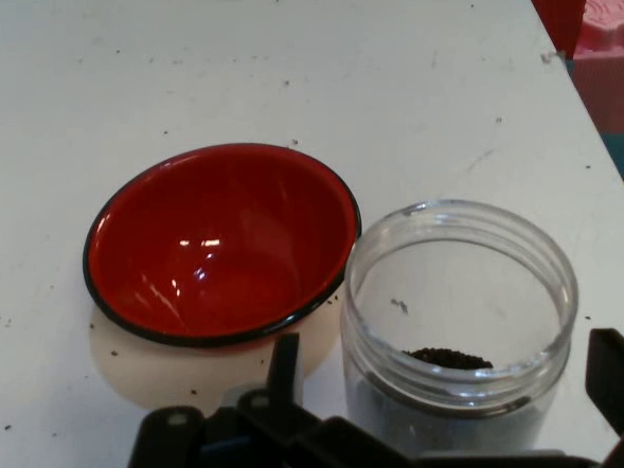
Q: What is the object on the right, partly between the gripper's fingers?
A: A clear, open jar
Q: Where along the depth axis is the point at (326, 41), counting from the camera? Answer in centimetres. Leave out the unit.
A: 60.4
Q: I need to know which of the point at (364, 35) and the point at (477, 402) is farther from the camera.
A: point at (364, 35)
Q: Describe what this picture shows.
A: A red bowl with a black rim and a clear open container holding some dark grains stand on a white surface scattered with dark specks, with black gripper fingers at the bottom.
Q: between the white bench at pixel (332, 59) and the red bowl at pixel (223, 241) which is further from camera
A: white bench
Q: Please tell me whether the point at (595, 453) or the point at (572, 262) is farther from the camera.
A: point at (572, 262)
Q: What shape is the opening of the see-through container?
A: Round
